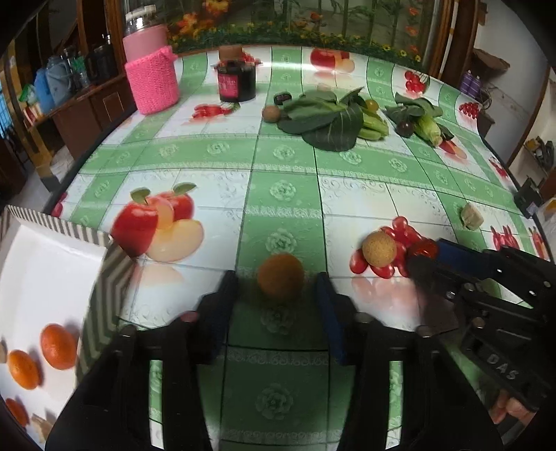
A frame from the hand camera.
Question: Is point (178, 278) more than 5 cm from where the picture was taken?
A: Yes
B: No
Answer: A

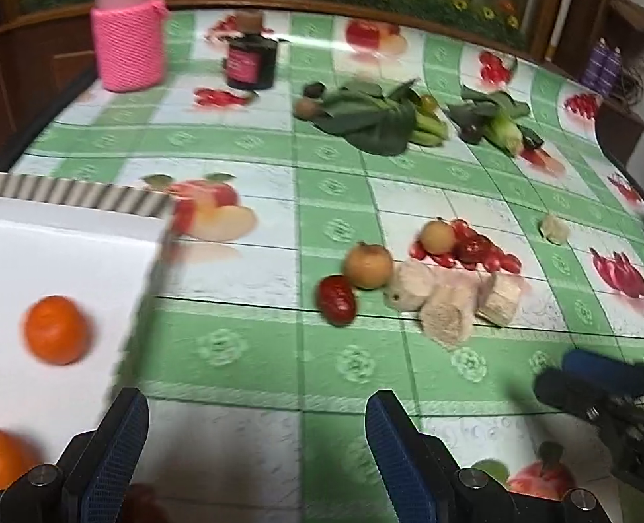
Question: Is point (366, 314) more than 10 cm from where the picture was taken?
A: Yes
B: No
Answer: A

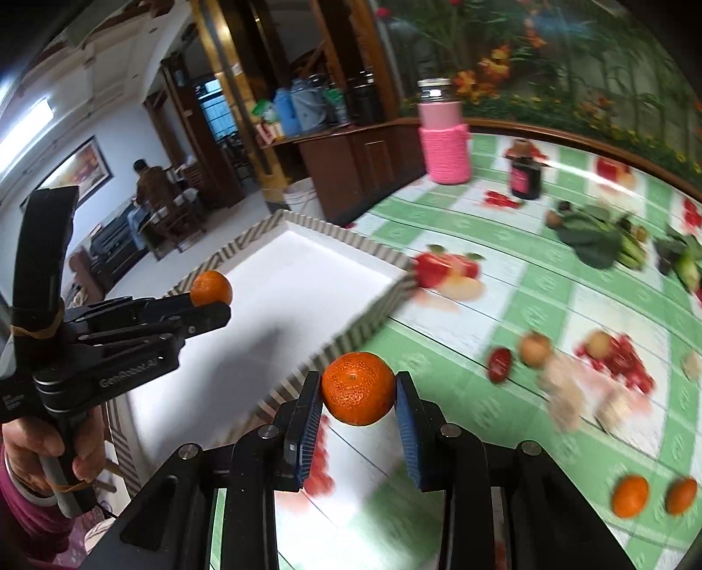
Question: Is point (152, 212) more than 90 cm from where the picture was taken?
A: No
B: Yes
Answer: B

